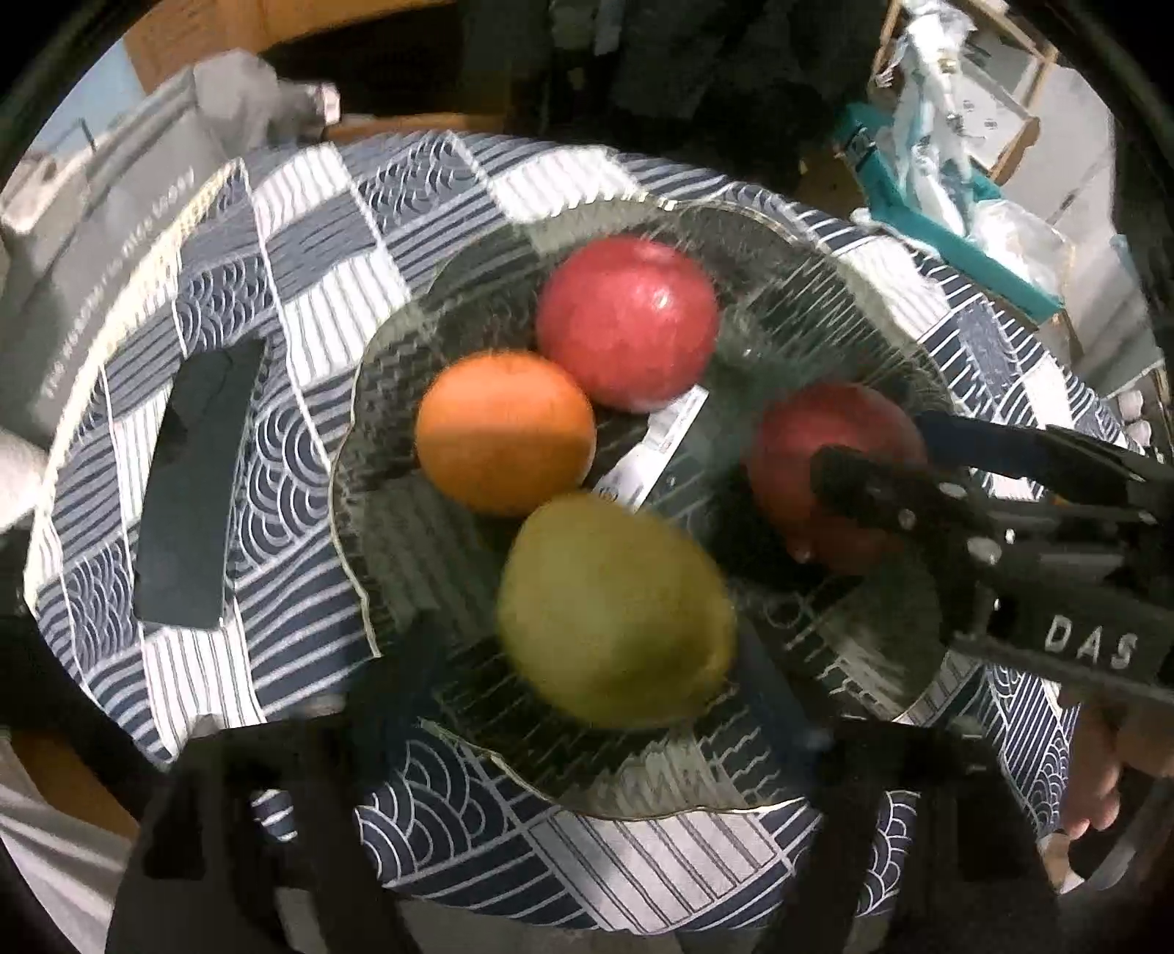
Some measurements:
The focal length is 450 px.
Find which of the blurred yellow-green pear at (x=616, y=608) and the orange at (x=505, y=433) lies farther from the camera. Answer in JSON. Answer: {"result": "orange"}
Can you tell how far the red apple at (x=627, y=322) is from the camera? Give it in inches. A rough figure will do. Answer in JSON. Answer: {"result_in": 6}
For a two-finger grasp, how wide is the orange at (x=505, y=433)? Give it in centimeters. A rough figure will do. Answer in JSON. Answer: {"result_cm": 6}
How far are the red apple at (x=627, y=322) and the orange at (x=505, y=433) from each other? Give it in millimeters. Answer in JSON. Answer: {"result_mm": 55}
